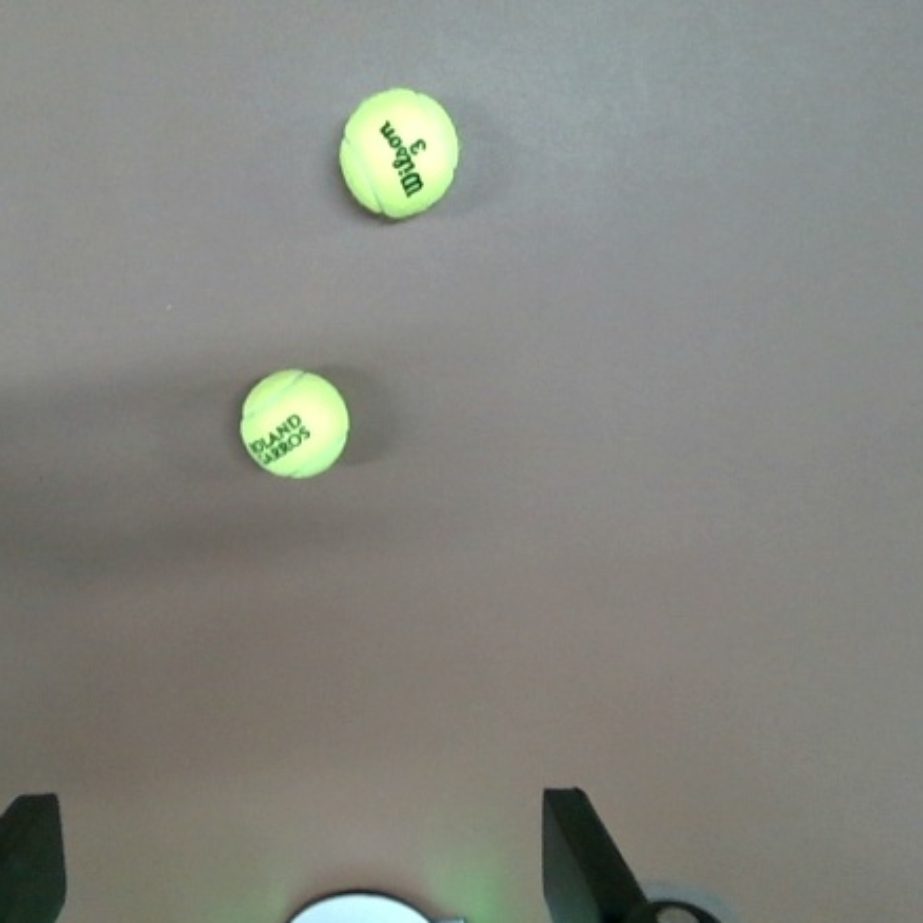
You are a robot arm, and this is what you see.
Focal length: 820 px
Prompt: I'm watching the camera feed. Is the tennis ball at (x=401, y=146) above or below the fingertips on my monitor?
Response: above

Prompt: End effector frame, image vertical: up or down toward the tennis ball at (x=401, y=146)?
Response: up

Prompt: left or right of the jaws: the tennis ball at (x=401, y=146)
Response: right

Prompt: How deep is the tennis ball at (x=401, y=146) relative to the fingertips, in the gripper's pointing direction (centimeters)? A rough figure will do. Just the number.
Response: 31

